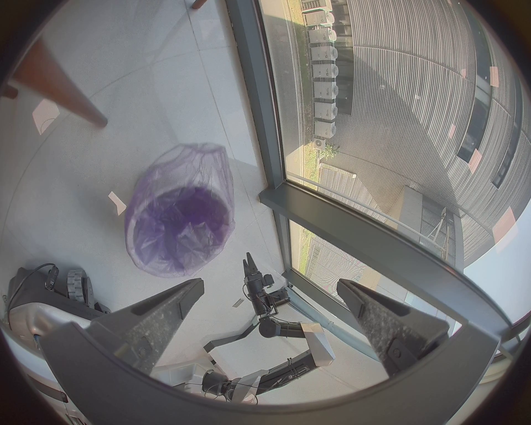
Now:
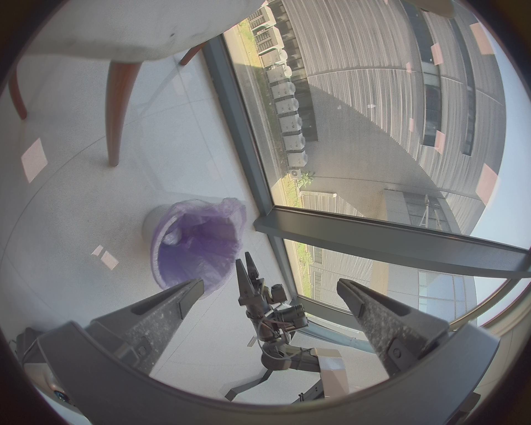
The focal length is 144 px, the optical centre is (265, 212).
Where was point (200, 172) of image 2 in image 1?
[205, 132]
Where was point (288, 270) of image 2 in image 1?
[287, 243]
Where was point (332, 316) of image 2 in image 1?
[318, 297]
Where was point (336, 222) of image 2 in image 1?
[346, 215]
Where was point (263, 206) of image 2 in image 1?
[273, 178]
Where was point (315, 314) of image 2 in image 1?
[304, 291]
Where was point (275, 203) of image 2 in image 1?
[288, 177]
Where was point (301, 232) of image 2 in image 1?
[307, 217]
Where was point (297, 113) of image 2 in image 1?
[335, 81]
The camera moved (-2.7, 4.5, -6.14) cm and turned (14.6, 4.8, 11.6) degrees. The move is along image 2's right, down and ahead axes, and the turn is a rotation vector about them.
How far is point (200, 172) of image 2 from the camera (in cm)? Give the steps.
Same point in image 1: (205, 132)
Lens distortion: too large to triangulate
Depth ≈ 49.1 cm
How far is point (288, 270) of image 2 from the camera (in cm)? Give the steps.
Same point in image 1: (287, 243)
Lens distortion: small
With the camera's turn undone = (287, 243) rotated by (-14.6, -4.8, -11.6) degrees = (286, 279)
Shift in y = 279 - 270 = 9 px, too small to triangulate
Depth ≈ 123.0 cm
